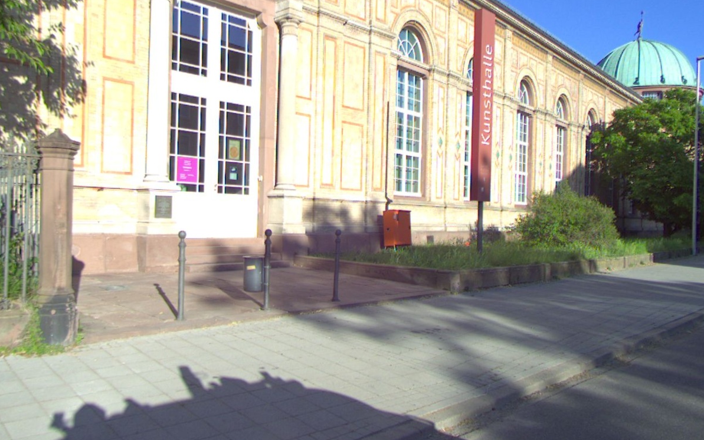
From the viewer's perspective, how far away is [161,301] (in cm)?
788

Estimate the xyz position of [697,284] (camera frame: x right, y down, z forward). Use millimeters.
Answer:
(7701, 1393, 14191)

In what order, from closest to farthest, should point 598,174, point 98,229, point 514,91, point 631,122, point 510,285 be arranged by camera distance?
point 98,229, point 510,285, point 514,91, point 631,122, point 598,174

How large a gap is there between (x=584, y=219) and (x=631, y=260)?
5.82 feet

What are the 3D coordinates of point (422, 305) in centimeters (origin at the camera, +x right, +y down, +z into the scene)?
(104, 125, 911)

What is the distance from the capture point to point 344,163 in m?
16.2

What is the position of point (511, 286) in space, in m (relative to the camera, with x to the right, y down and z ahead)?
(3.10, 1.27, 11.96)

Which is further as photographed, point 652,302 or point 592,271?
point 592,271

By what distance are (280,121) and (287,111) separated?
11.6 inches

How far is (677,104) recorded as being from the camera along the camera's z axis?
3337cm

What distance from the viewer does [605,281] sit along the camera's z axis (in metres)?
13.7

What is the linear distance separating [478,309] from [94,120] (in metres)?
7.70

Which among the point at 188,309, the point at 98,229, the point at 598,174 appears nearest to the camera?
the point at 188,309

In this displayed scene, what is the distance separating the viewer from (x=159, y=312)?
721 cm

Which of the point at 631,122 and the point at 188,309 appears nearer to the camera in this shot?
the point at 188,309

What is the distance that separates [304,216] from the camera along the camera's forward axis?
15.1m

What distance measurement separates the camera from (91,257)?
34.6ft

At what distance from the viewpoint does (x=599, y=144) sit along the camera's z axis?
35998 mm

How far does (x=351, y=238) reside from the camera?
52.6 ft

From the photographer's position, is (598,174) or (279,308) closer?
(279,308)

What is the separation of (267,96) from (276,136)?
37.8 inches

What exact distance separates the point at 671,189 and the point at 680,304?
24.0 metres

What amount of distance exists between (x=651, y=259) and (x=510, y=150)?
23.9ft
